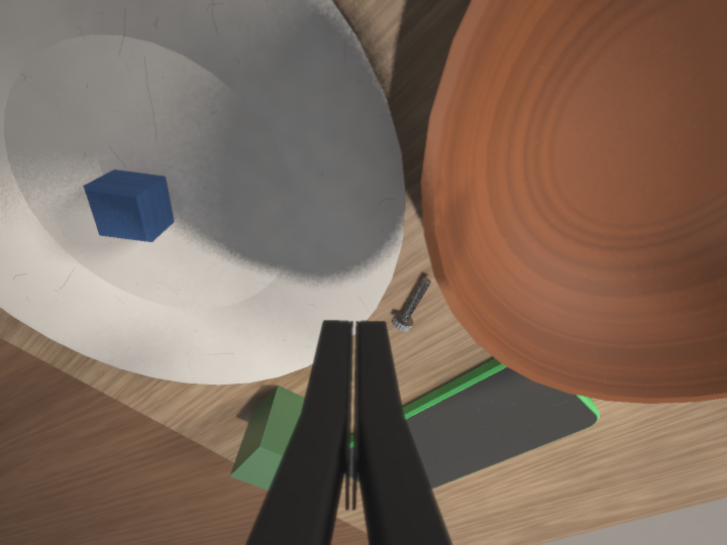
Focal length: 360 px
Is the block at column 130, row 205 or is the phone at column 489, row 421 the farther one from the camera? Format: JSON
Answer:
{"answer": "phone"}
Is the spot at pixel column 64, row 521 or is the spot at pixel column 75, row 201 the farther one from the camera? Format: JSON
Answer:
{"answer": "spot at pixel column 64, row 521"}
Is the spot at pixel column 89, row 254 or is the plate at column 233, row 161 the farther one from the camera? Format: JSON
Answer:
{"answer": "spot at pixel column 89, row 254"}
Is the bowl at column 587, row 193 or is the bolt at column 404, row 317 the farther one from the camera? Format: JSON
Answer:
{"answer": "bolt"}
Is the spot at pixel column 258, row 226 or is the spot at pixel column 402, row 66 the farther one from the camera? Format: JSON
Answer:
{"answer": "spot at pixel column 258, row 226"}
